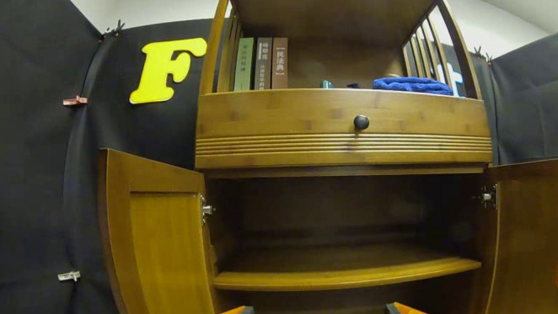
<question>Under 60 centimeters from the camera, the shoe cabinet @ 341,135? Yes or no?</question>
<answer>Yes</answer>
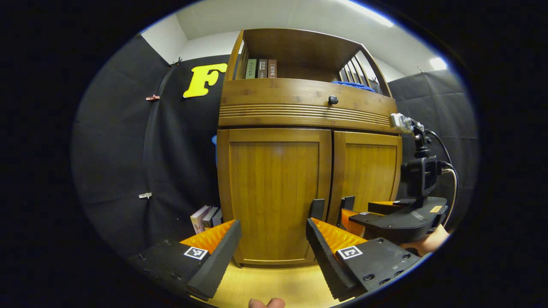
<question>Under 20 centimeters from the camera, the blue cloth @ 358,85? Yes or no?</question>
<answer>No</answer>
